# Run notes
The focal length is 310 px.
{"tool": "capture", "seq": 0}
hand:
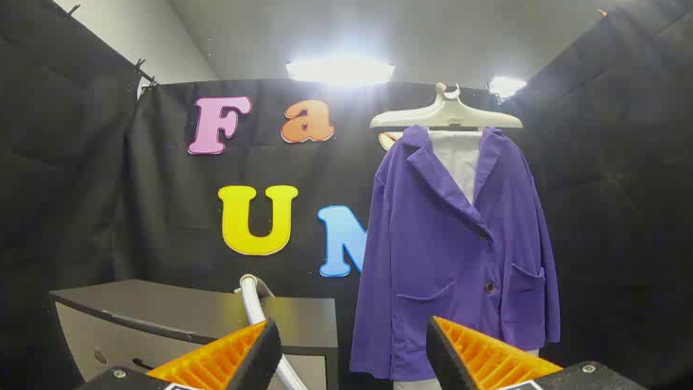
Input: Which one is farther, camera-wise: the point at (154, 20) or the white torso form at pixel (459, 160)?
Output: the point at (154, 20)
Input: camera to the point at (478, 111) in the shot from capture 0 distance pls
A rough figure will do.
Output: approx. 75 cm
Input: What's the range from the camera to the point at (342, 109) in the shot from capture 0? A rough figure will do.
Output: approx. 139 cm
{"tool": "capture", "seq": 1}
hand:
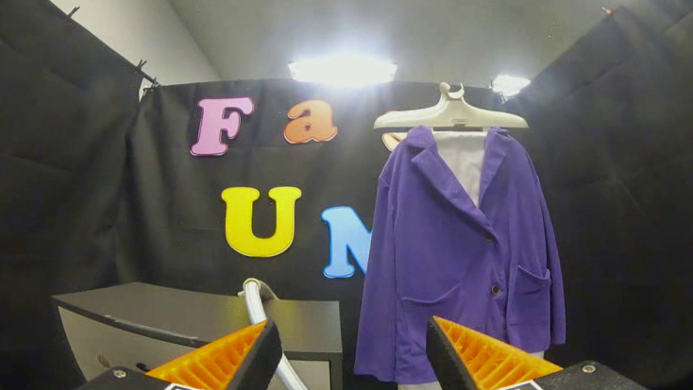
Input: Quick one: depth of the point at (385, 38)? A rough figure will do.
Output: approx. 258 cm
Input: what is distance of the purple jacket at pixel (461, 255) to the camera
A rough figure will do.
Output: approx. 61 cm
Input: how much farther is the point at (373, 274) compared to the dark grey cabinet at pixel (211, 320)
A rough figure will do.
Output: approx. 18 cm
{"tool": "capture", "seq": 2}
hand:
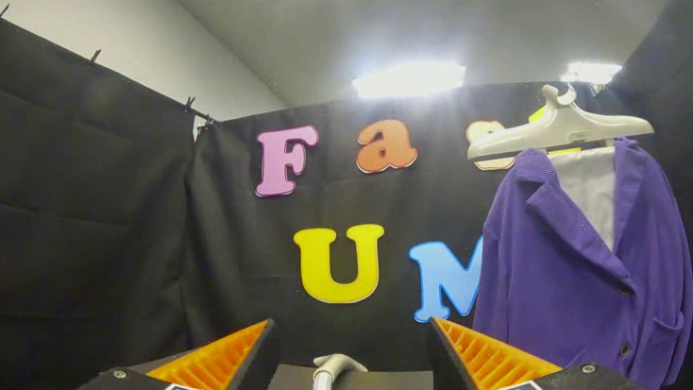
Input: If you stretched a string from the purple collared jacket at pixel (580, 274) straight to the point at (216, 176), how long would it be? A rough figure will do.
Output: approx. 132 cm
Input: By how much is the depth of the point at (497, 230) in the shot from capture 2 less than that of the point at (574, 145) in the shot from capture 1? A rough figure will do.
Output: 50 cm
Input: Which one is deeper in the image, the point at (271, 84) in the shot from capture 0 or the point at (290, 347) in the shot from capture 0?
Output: the point at (271, 84) in the shot from capture 0
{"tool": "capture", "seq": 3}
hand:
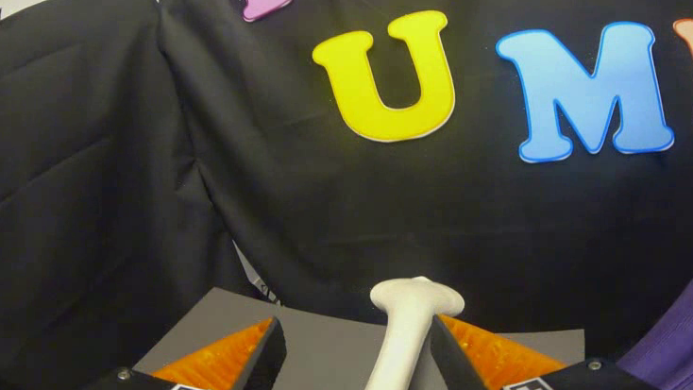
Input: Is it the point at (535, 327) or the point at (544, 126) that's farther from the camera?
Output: the point at (535, 327)
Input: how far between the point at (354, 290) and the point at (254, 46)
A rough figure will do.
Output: approx. 89 cm
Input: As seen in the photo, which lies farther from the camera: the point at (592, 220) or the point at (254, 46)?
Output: the point at (254, 46)
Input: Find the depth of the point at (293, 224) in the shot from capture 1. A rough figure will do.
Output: approx. 124 cm
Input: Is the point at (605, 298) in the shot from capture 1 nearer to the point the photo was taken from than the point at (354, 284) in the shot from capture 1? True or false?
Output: true
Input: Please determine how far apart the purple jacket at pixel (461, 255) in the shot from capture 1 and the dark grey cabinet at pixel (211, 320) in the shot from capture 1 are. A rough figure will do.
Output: approx. 51 cm
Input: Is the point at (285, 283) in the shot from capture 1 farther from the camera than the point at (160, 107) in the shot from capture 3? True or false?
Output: true
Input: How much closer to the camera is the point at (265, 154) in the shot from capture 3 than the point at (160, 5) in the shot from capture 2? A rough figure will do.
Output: 54 cm
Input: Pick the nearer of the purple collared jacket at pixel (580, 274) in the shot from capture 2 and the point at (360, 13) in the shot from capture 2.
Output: the purple collared jacket at pixel (580, 274) in the shot from capture 2
